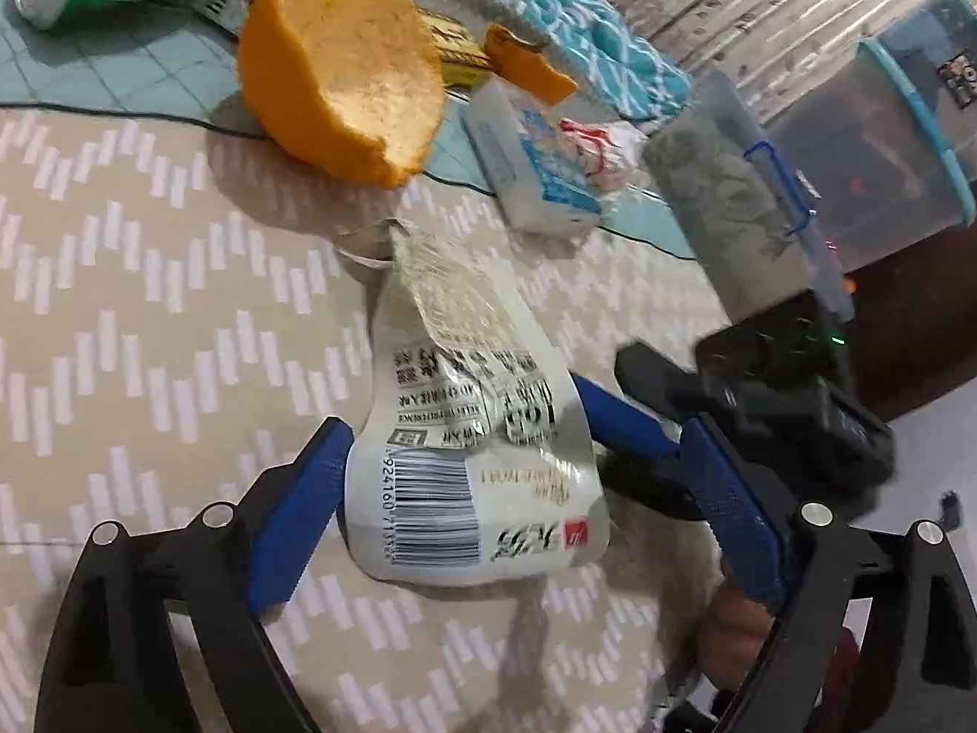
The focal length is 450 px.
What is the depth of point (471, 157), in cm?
24.6
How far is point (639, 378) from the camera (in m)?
0.117
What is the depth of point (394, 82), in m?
0.135
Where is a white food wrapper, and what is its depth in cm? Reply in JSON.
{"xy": [472, 479], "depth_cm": 11.2}
